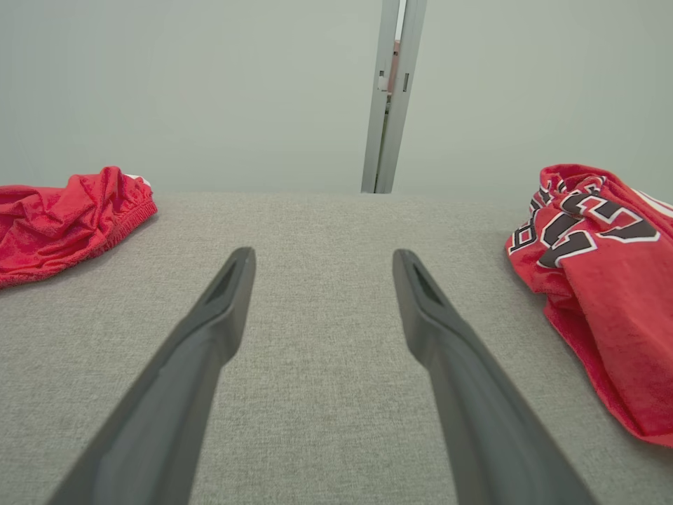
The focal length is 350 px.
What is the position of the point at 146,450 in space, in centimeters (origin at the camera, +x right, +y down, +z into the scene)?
(-3.2, 3.3, 5.5)

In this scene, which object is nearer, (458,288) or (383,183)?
(458,288)

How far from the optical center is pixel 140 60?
1.973 feet

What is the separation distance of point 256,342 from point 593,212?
0.280 metres

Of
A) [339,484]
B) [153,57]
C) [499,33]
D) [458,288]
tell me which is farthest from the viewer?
[499,33]

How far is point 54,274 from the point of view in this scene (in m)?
0.280

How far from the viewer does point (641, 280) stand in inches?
9.23

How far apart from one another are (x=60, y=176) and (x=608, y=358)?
93.8 cm

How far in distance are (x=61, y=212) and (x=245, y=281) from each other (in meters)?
0.290

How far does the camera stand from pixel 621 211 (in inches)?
10.35

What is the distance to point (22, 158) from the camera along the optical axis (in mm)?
660

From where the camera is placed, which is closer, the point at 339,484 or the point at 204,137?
the point at 339,484

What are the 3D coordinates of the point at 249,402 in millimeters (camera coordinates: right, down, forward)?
(-53, 92, 208)

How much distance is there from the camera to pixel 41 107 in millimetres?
616

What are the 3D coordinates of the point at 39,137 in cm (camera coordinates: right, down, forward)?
(-61.6, -24.0, 64.4)

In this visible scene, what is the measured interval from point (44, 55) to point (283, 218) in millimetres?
610

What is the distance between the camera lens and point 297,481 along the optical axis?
180mm

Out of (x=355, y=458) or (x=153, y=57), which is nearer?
(x=355, y=458)

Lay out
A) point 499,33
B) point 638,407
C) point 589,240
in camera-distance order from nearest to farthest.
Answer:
point 638,407, point 589,240, point 499,33

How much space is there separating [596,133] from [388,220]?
2.321 feet

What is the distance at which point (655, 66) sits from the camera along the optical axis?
0.733 meters

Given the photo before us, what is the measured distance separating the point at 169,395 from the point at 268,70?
704mm

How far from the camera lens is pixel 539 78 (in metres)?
0.718
